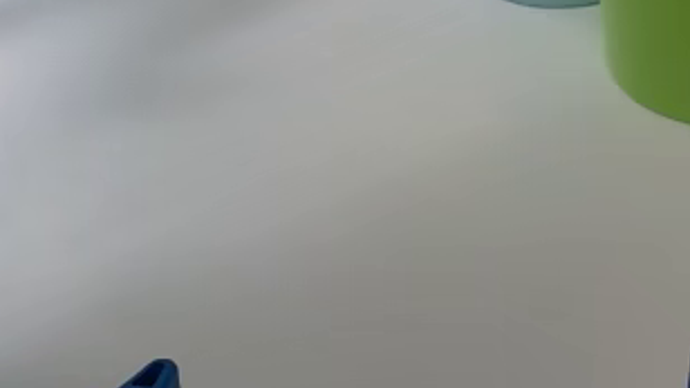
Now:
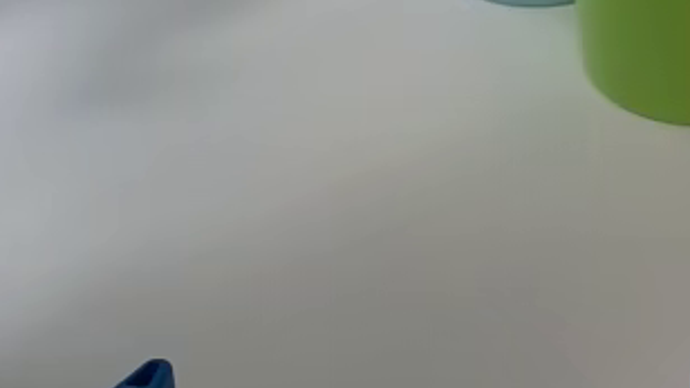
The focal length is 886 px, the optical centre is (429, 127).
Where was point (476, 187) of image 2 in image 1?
[497, 193]
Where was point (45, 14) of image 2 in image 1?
[69, 22]
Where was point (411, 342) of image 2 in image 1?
[428, 353]
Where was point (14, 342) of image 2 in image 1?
[27, 352]
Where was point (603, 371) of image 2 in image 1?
[628, 384]
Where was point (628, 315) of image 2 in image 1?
[654, 325]
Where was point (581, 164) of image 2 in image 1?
[606, 169]
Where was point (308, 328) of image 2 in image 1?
[322, 339]
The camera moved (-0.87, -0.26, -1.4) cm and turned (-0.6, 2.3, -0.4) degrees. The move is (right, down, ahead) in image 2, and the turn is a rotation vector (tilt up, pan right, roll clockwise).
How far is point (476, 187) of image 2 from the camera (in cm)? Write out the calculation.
Match in image 1: (497, 193)
Lens distortion: small
With the camera's turn undone = (497, 193) rotated by (0.6, -2.3, 0.4) degrees = (461, 184)
Shift in x = 461 − 476 = -15 px
Pixels from centre = 461 − 429 = 32 px
Depth = (focal length × move right − pixels from centre × move ahead) / shift = (886 × (-0.87) − 32 × (-1.4)) / (-15) = (-770.82 − (-44.8)) / (-15) = -726.02 / (-15) = 48.4 cm
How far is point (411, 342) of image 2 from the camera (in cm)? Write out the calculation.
Match in image 1: (428, 353)
Lens distortion: small
With the camera's turn undone = (428, 353) rotated by (0.6, -2.3, 0.4) degrees = (391, 343)
Shift in x = 391 − 411 = -20 px
Pixels from centre = 391 − 429 = -38 px
Depth = (focal length × move right − pixels from centre × move ahead) / shift = (886 × (-0.87) − (-38) × (-1.4)) / (-20) = (-770.82 − 53.2) / (-20) = -824.02 / (-20) = 41.2 cm
